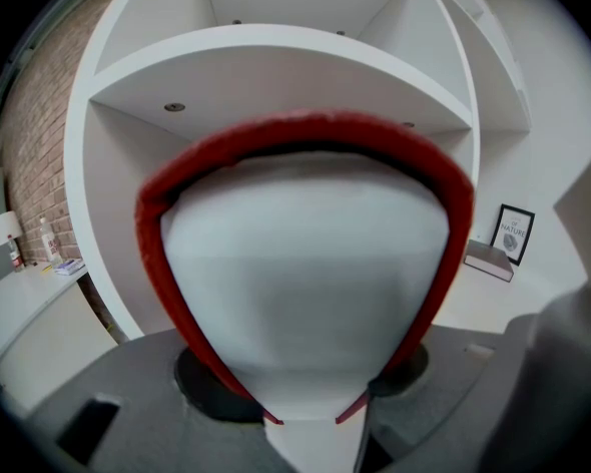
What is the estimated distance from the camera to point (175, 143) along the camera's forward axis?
0.967 feet

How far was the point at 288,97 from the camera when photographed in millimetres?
271

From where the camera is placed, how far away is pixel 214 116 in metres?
0.263

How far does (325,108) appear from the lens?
11.43 inches

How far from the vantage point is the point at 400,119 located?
0.318 metres

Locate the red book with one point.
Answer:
[305, 273]

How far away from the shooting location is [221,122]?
0.890 ft

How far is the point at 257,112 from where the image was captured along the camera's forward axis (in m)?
0.276

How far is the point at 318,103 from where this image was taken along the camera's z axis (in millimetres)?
284
